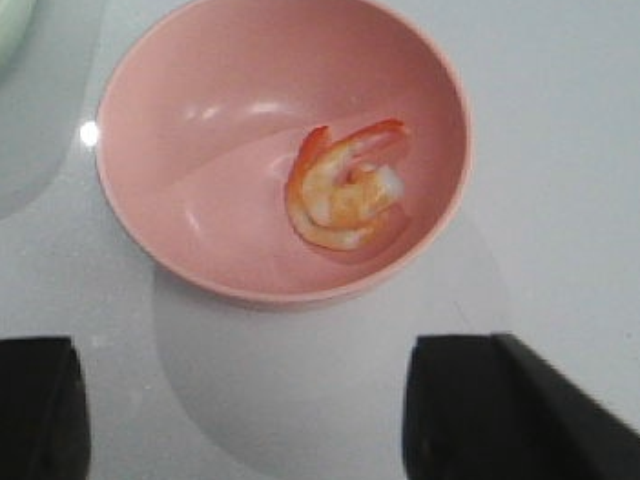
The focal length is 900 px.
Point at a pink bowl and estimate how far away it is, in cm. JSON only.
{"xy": [212, 103], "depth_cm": 37.2}
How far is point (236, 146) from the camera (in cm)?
37.3
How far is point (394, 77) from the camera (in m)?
0.351
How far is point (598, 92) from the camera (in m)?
0.391
